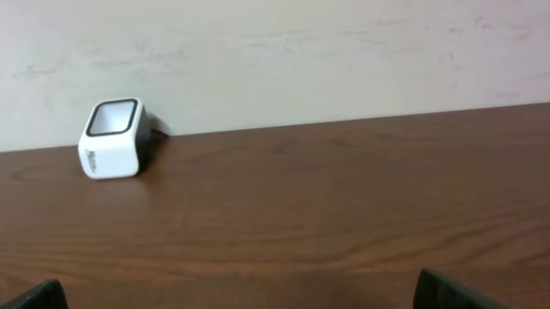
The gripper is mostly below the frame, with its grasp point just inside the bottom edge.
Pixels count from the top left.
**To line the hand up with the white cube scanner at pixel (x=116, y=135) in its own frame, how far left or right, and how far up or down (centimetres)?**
Aligning the claw with the white cube scanner at pixel (x=116, y=135) in the gripper's own frame takes 16.8 cm to the left and 7.2 cm down.

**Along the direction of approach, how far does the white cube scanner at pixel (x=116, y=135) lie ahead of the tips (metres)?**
0.391 m more.

